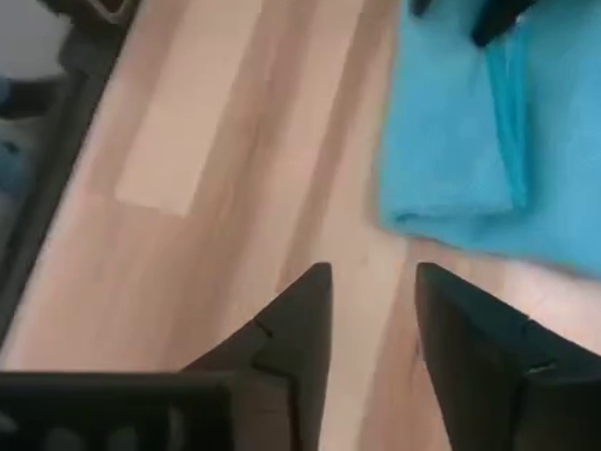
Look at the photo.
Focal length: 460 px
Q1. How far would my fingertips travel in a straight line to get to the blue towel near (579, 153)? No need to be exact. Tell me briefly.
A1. Something like 0.12 metres.

